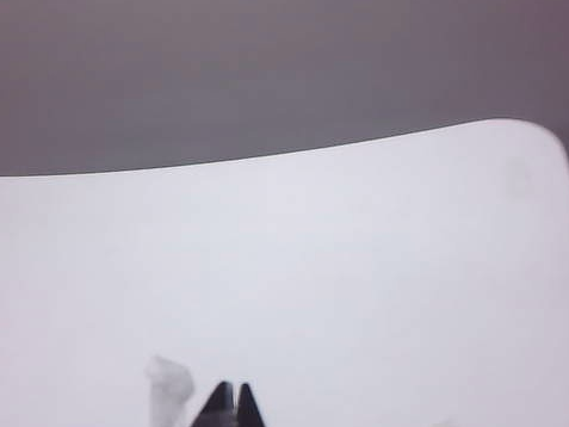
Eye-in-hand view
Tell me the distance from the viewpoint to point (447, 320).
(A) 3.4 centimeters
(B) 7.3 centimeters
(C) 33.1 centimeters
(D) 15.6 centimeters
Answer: C
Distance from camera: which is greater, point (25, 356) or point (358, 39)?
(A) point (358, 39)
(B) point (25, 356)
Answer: A
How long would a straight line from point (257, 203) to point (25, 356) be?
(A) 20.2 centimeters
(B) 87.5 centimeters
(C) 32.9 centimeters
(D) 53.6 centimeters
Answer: A
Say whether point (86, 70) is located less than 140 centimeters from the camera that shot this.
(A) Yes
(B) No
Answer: A
